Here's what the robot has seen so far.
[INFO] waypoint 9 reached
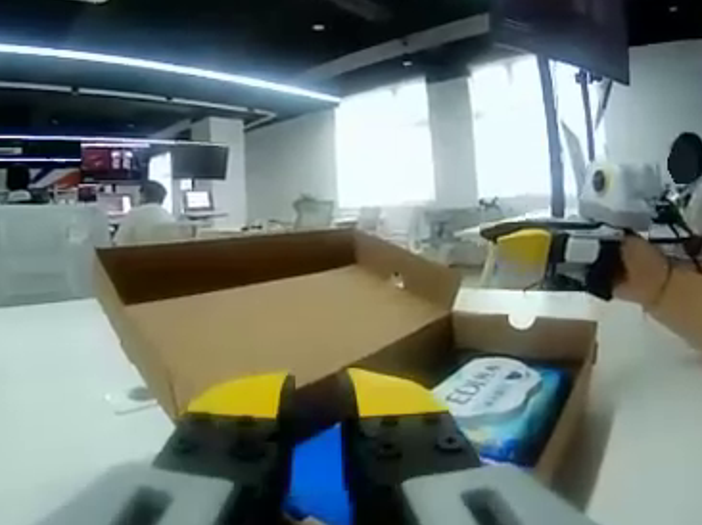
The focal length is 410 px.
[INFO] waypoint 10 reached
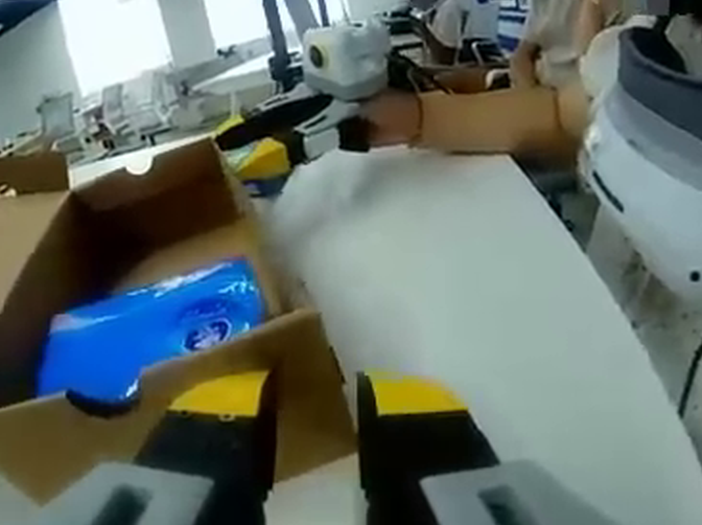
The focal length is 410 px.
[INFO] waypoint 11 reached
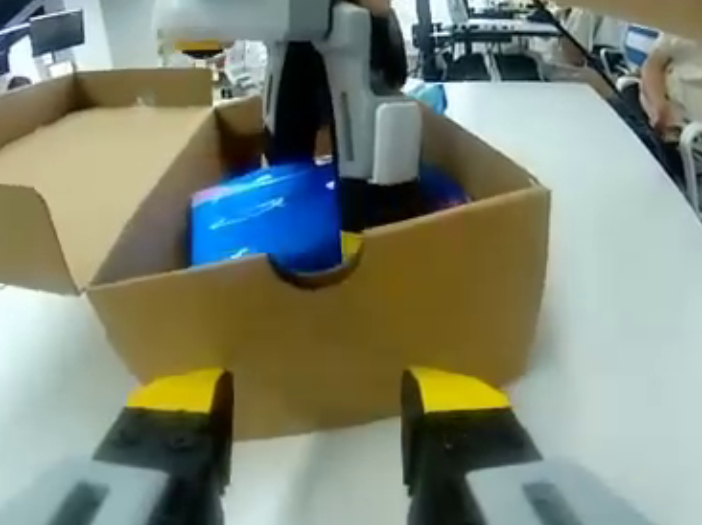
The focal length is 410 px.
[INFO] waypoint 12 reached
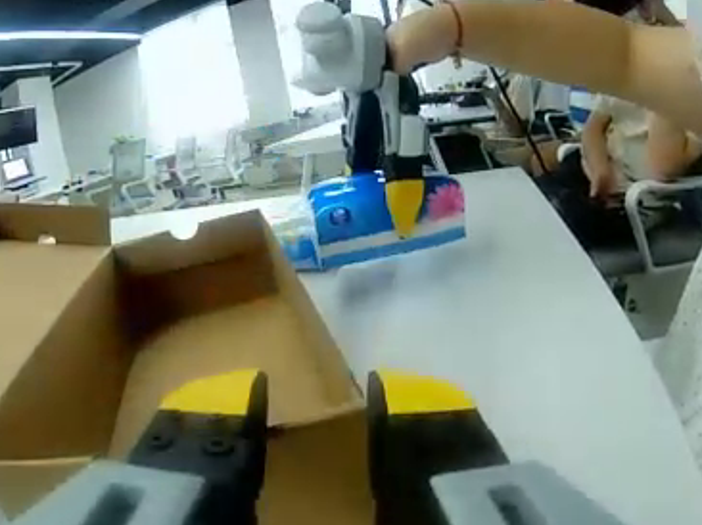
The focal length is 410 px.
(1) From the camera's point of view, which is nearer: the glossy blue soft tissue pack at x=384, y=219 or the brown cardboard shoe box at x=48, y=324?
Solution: the brown cardboard shoe box
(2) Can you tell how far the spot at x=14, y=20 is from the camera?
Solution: 2.44 metres
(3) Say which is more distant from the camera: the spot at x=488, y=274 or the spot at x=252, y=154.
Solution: the spot at x=252, y=154
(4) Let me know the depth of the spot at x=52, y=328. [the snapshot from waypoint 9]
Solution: 0.58 metres
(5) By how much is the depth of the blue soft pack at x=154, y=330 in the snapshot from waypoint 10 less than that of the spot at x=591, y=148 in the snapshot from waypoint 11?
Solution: 0.21 metres
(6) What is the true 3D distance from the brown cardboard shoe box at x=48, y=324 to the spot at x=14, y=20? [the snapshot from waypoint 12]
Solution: 4.61 metres
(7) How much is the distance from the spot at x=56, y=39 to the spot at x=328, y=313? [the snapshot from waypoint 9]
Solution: 3.86 metres
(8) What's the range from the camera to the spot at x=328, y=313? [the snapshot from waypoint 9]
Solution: 0.35 metres
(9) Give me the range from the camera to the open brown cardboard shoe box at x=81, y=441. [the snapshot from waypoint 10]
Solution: 0.12 metres
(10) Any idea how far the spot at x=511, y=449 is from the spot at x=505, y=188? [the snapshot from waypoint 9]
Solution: 4.24 metres
